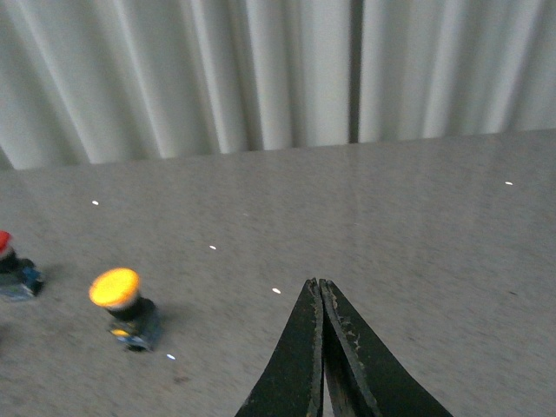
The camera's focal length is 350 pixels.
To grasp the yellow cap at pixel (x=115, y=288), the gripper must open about 4.0 cm.
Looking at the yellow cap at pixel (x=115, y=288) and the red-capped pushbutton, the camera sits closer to the yellow cap.
